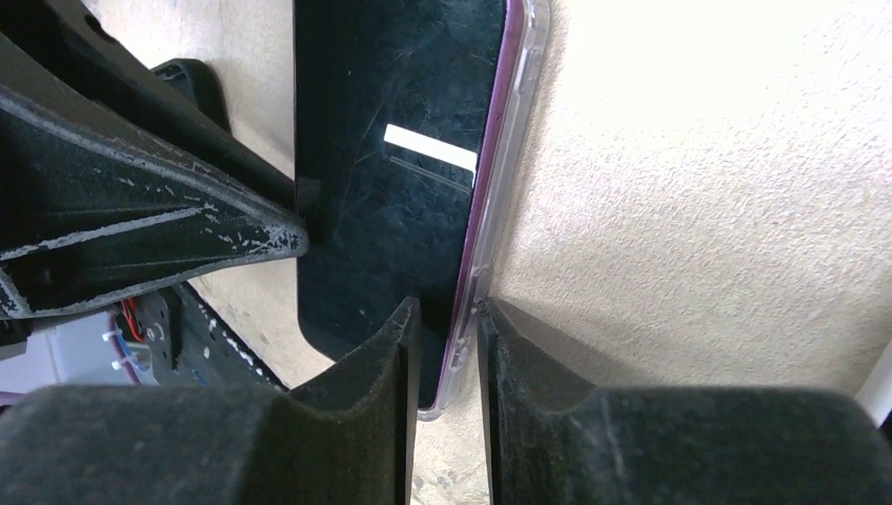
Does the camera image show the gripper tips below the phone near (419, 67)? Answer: yes
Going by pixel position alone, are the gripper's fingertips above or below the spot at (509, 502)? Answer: above
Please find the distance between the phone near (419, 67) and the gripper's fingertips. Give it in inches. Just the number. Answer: 2.9
